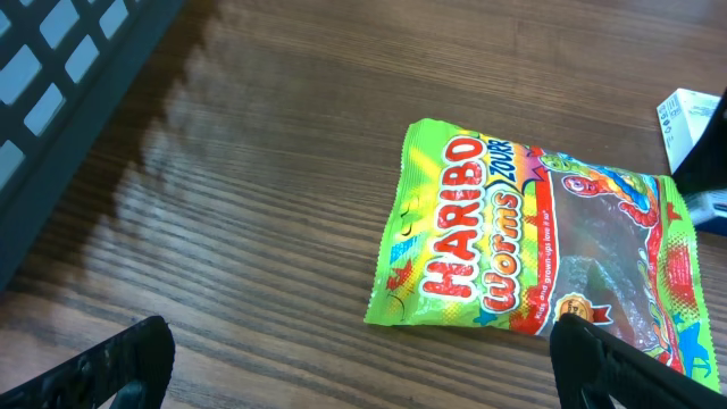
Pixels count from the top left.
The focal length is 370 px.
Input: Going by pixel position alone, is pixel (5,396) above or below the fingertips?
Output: Below
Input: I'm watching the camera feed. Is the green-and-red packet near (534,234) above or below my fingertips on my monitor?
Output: Above
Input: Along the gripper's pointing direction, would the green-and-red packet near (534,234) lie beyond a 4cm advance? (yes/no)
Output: Yes
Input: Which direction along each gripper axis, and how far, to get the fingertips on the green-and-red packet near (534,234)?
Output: Right: 8.6cm, then down: 2.2cm, then forward: 8.9cm
